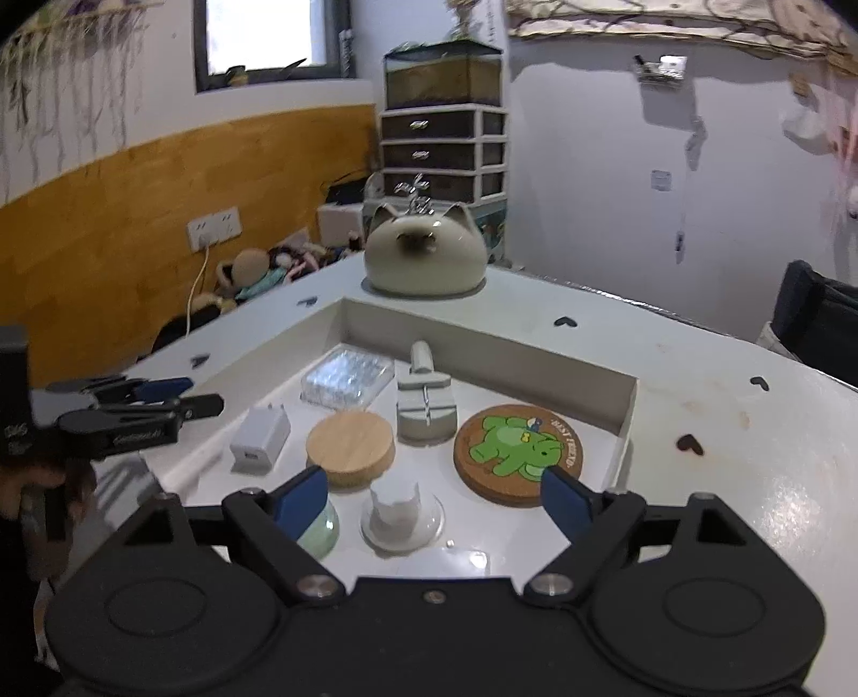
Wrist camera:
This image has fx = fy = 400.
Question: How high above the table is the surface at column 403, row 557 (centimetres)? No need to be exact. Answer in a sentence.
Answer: It's 0 cm up.

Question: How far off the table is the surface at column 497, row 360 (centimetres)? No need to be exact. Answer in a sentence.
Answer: Its height is 3 cm.

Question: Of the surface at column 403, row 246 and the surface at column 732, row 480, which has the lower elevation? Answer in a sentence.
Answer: It's the surface at column 732, row 480.

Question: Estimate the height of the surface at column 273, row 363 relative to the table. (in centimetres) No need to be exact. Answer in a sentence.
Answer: It's 3 cm up.

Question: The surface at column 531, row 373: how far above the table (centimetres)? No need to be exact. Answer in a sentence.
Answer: Its height is 3 cm.

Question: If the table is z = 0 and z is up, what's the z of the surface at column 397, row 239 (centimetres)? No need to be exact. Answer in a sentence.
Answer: It's 8 cm up.

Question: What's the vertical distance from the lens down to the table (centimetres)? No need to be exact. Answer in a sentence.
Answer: It's 23 cm up.

